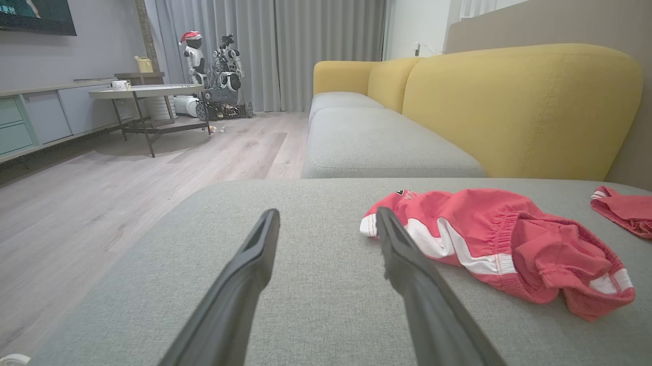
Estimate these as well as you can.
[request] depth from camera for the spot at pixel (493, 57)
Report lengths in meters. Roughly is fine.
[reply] It's about 0.83 meters away.
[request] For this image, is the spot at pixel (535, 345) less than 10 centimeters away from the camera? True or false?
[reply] false
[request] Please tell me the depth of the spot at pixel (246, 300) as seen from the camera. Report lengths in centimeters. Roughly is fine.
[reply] Its depth is about 7 centimeters.
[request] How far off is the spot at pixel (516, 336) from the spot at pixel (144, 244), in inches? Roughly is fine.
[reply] About 18 inches.
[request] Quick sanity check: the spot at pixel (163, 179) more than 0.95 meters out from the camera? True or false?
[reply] true
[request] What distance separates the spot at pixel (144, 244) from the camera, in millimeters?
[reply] The depth is 354 millimeters.
